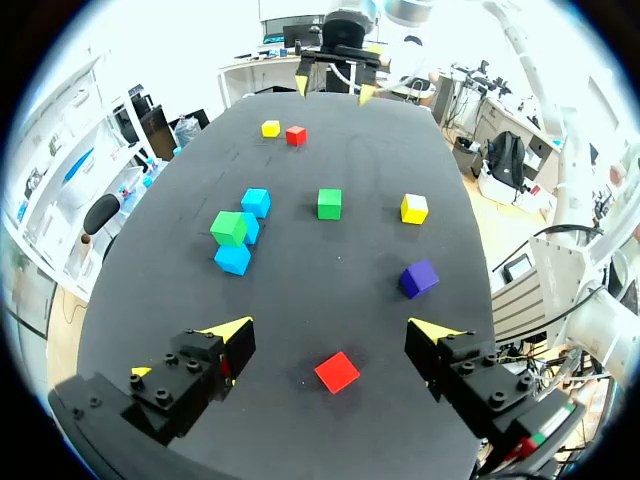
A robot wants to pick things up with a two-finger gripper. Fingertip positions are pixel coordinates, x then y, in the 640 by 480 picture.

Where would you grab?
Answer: [[314, 385], [357, 356]]

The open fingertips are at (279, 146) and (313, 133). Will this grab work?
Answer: Yes

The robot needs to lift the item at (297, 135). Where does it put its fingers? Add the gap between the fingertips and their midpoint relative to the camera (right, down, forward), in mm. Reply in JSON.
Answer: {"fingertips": [[281, 140], [311, 137]], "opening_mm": 63, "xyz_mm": [-69, -220, 397]}

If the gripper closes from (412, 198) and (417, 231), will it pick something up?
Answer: Yes

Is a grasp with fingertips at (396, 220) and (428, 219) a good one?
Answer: Yes

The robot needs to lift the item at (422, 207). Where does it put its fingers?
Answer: [[394, 211], [427, 216]]

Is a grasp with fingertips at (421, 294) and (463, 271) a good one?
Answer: No

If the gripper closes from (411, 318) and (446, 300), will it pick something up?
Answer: No

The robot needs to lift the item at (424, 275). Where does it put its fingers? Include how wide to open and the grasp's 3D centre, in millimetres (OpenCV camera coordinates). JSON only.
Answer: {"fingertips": [[391, 272], [439, 291]], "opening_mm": 66, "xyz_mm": [103, 45, 233]}

